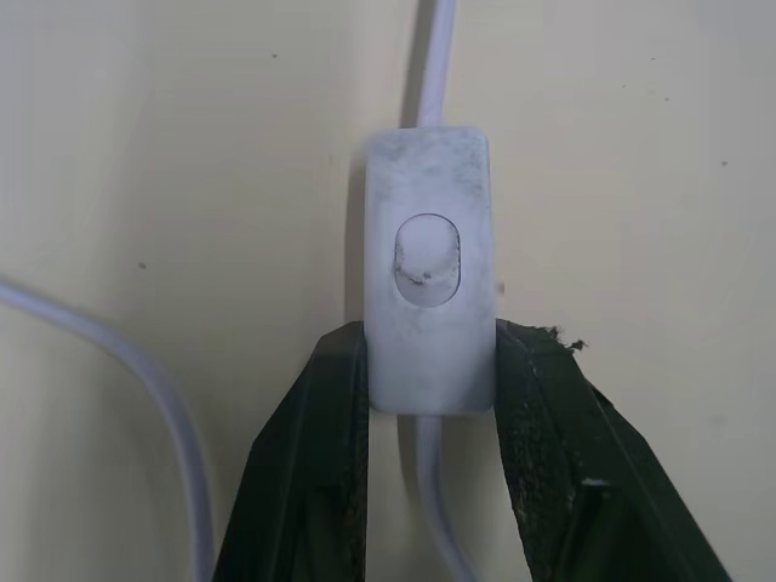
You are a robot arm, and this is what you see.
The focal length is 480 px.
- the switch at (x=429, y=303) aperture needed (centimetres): 1.2
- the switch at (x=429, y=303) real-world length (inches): 0.7
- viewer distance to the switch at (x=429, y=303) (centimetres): 8.6
